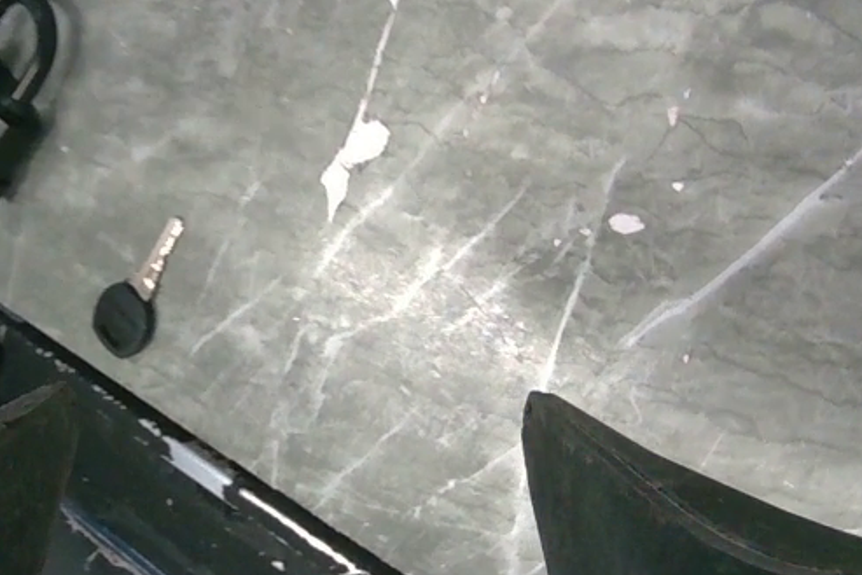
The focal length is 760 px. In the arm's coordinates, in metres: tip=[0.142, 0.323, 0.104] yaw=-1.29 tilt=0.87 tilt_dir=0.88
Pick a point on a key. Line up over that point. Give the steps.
Key: at (123, 306)
Where the gripper would land: (479, 326)
Gap right in the picture ≈ -0.141 m
Gap up in the picture ≈ -0.007 m (as if seen from straight overhead; perspective puts the point's pixel above the landing spot)
Picture right, in the arm's axes = (cos(yaw), sin(yaw)) = (cos(-1.29), sin(-1.29)) = (0.277, -0.961)
Picture up, in the arm's axes = (-sin(yaw), cos(yaw)) = (0.961, 0.277)
Move = gap right * picture right + gap up * picture up = -0.141 * (0.277, -0.961) + (-0.007) * (0.961, 0.277) = (-0.046, 0.134) m
New position = tip + move = (0.142, 0.323) + (-0.046, 0.134) = (0.096, 0.457) m
Length of the move = sqrt((-0.046)^2 + 0.134^2) = 0.142 m
Lined up to begin with (within 0.02 m)? 0.142 >= 0.02, so no
